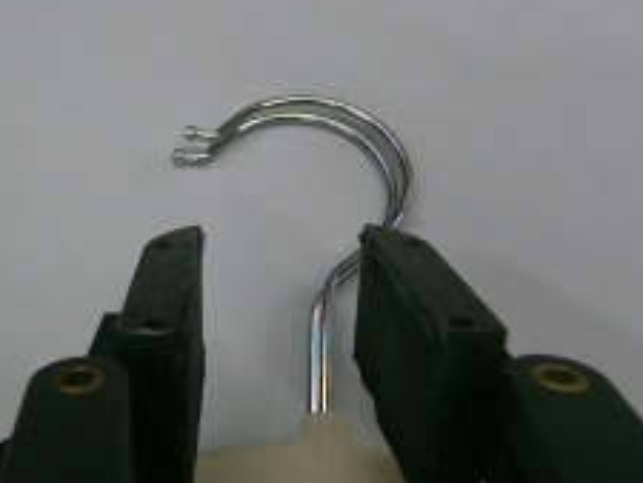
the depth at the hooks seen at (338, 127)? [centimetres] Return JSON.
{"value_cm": 15.1}
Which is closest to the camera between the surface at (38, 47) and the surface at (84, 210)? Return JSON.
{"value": "surface at (84, 210)"}
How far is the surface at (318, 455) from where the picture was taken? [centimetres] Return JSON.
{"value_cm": 11.0}
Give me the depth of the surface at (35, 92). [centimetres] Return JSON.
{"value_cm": 15.7}
